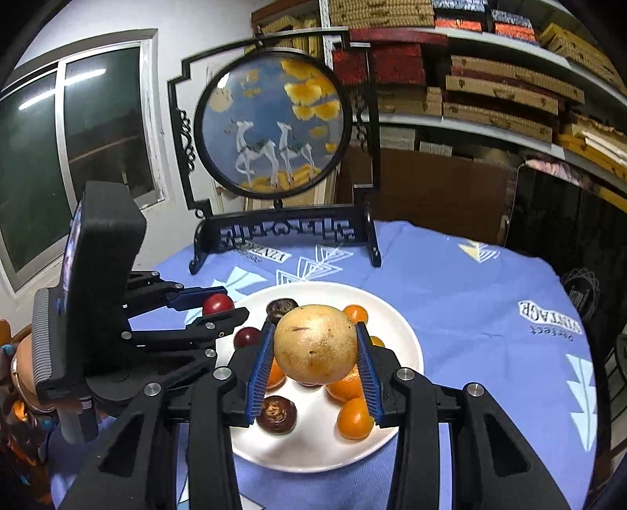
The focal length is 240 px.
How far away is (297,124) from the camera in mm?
382

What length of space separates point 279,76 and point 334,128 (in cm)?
14.5

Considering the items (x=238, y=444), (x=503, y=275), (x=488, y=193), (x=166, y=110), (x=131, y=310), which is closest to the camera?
(x=131, y=310)

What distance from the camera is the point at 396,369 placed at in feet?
0.263

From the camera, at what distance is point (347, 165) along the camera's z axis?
3.753 ft

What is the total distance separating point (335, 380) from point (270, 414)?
127mm

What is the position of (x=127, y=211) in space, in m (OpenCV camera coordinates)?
(-0.072, -0.021, 0.070)

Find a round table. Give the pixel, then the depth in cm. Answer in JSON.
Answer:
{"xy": [470, 297], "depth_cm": 33.3}

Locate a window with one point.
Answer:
[74,149]

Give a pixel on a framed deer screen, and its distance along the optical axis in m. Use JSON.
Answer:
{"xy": [270, 125], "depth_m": 0.384}

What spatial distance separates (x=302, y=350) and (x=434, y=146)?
1143 mm

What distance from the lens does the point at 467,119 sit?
0.726 metres

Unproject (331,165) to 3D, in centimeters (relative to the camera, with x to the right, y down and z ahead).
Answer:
(3.0, -18.7, 41.7)

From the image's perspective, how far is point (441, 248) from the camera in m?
0.475

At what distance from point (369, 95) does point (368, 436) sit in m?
0.491

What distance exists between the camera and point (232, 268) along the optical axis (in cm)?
46.3

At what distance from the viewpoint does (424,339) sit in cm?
28.4

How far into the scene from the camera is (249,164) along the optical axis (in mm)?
424

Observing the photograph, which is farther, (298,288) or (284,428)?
(298,288)
